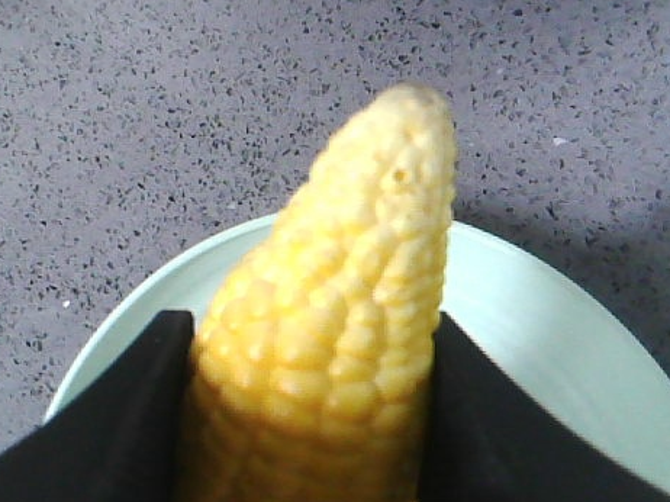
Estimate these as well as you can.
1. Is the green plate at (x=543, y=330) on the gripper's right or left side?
Right.
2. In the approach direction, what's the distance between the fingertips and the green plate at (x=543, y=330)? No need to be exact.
3 inches.
